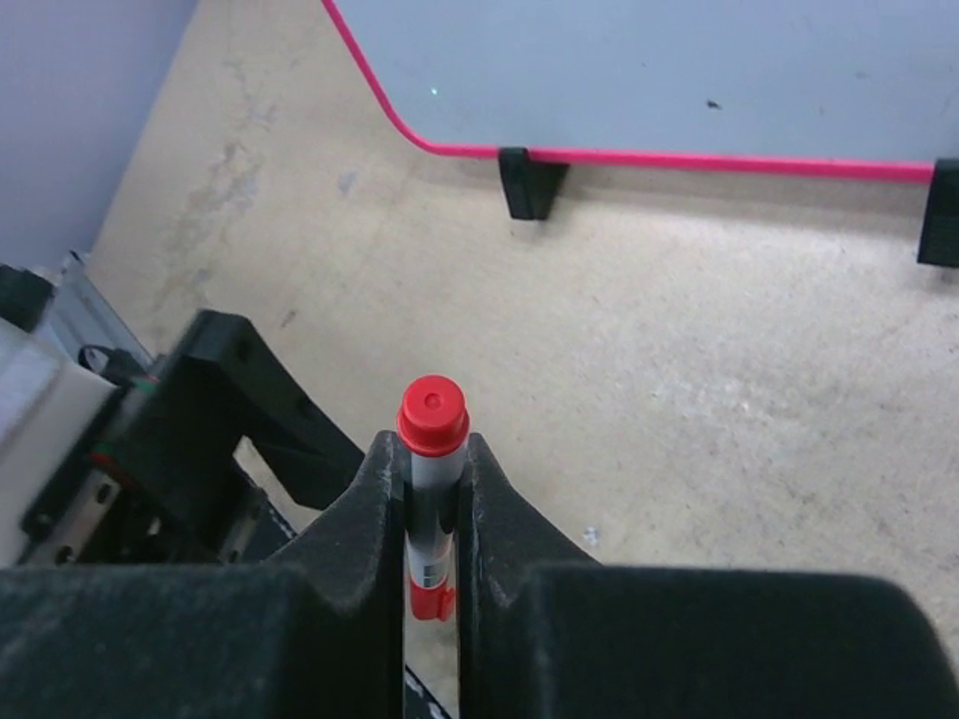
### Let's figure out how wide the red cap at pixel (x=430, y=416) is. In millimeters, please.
10 millimetres.

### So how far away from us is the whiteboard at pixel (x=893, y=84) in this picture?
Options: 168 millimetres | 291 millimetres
168 millimetres

